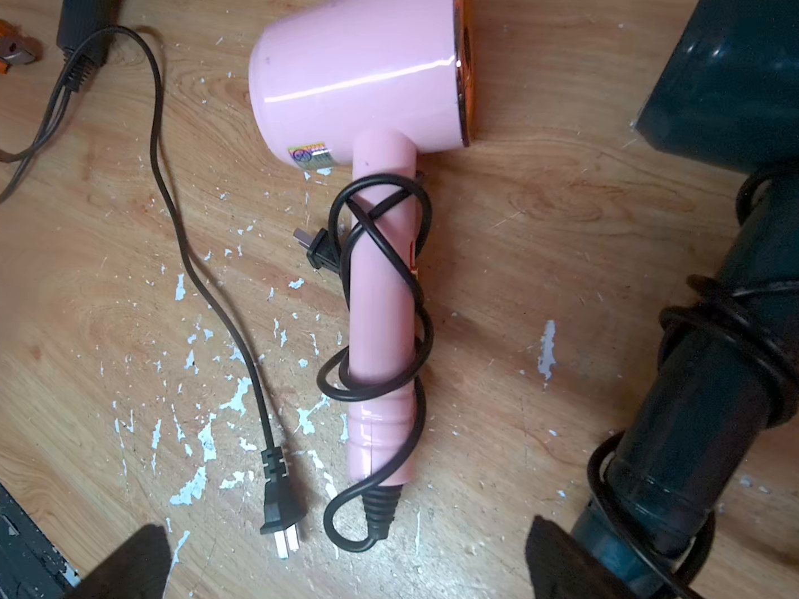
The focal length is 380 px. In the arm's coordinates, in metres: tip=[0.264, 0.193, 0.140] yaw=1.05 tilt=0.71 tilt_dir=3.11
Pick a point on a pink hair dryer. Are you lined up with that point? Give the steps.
Pink hair dryer: pixel (359, 68)
Spot straight below the gripper: (434, 459)
Offset right in the image ≈ -0.019 m
Offset up in the image ≈ 0.175 m
Image right, in the arm's axes = (cos(yaw), sin(yaw)) = (cos(1.05), sin(1.05)) = (0.498, 0.867)
Image up, in the arm's axes = (-sin(yaw), cos(yaw)) = (-0.867, 0.498)
Move = offset right * image right + offset up * image up = -0.019 * (0.498, 0.867) + 0.175 * (-0.867, 0.498) = (-0.161, 0.071) m
Goal = tip + move = (0.264, 0.193) + (-0.161, 0.071) = (0.103, 0.264) m
Length of the move = sqrt((-0.161)^2 + 0.071^2) = 0.176 m
Lined up (within 0.02 m)? 0.176 >= 0.02, so no
